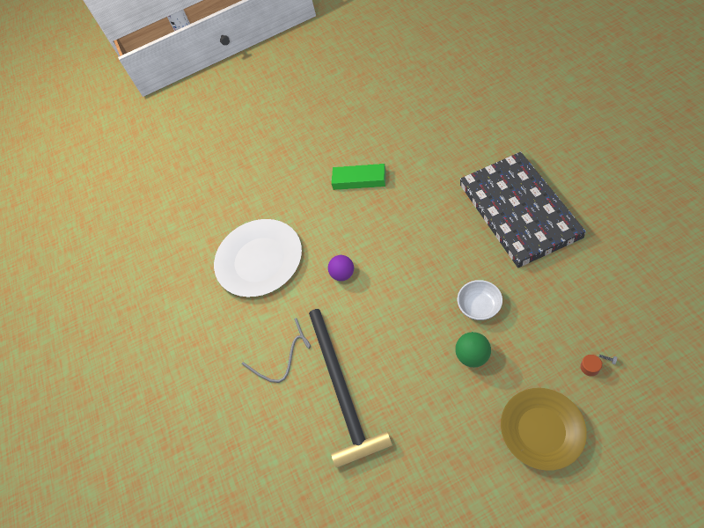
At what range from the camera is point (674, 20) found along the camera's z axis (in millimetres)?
1471

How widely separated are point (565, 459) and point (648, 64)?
39.72 inches

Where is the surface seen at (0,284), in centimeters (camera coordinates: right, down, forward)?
(-87.2, 5.1, 141.0)

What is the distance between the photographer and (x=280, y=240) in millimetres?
1322

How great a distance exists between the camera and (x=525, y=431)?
1015mm

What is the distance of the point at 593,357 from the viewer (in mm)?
1041

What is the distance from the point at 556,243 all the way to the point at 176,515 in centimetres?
90.9

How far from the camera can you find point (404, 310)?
118.3 centimetres

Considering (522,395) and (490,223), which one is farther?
(490,223)

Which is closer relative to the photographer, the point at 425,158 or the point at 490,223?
the point at 490,223

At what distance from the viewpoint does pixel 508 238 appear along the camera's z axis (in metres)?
1.196

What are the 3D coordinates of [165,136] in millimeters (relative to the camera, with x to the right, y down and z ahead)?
(-520, -354, 1582)

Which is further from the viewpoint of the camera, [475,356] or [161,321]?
[161,321]

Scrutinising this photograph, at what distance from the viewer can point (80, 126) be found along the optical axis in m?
1.669

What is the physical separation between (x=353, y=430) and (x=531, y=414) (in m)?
0.324

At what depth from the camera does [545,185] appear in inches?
49.14

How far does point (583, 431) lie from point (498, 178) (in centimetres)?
57.1

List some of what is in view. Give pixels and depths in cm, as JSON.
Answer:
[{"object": "bowl", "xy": [480, 300], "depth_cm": 116.0}, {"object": "hammer", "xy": [345, 402], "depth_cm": 107.7}, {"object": "ball", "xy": [473, 349], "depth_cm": 104.6}, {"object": "plate", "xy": [543, 429], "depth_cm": 101.2}]
